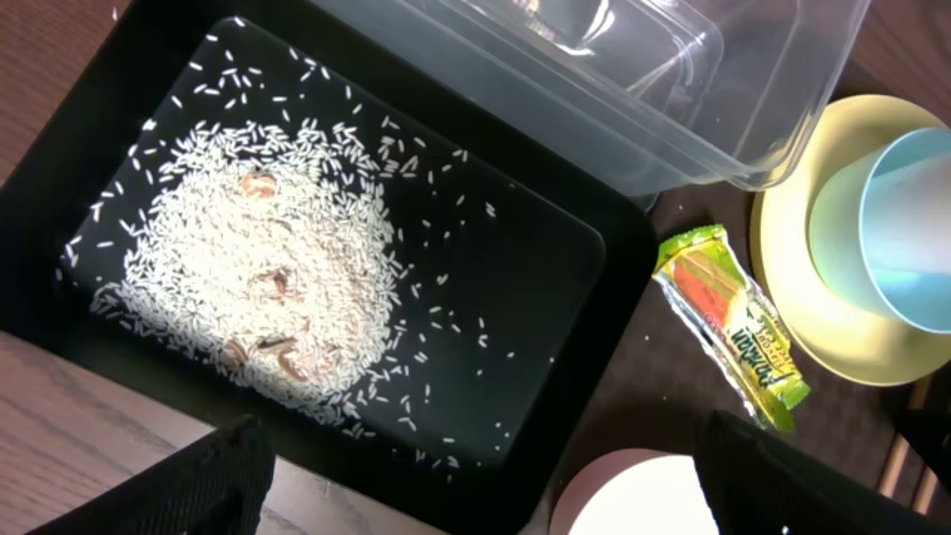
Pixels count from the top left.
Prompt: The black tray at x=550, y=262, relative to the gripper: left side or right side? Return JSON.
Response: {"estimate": "right"}

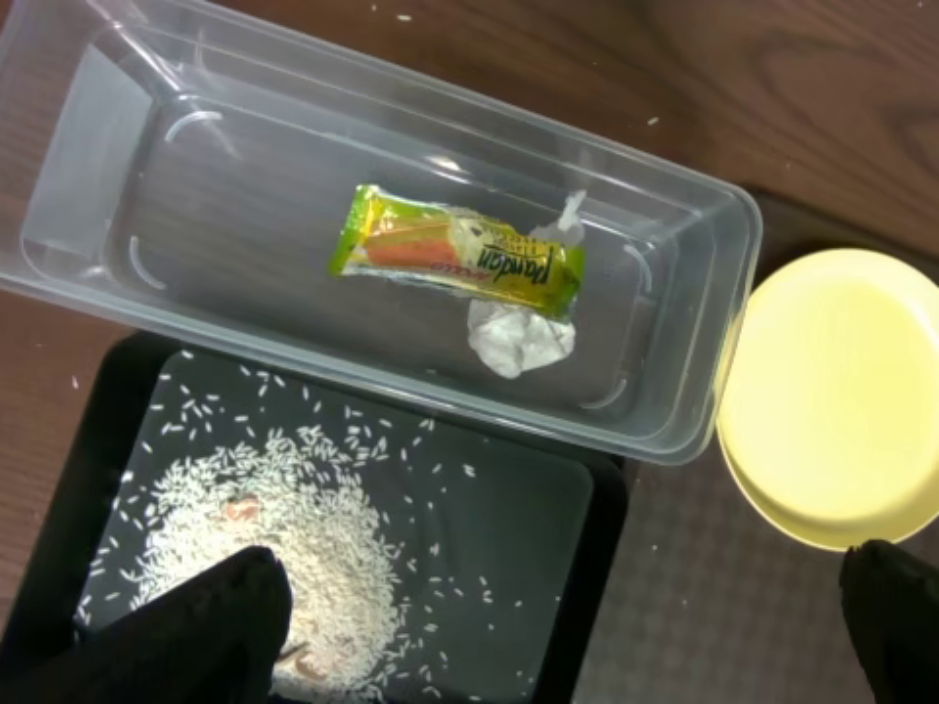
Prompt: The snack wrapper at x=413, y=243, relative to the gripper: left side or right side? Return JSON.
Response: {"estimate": "left"}

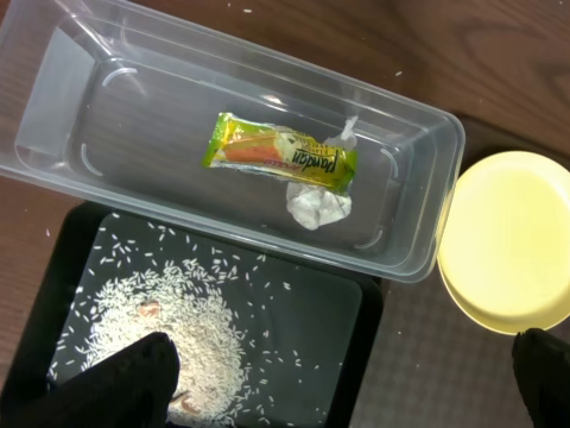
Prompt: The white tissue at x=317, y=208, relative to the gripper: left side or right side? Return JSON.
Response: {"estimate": "left"}

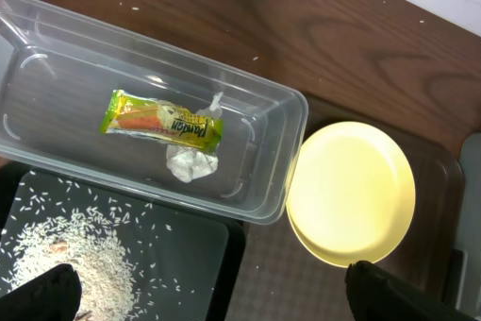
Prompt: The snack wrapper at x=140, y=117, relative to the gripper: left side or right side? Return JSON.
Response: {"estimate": "left"}

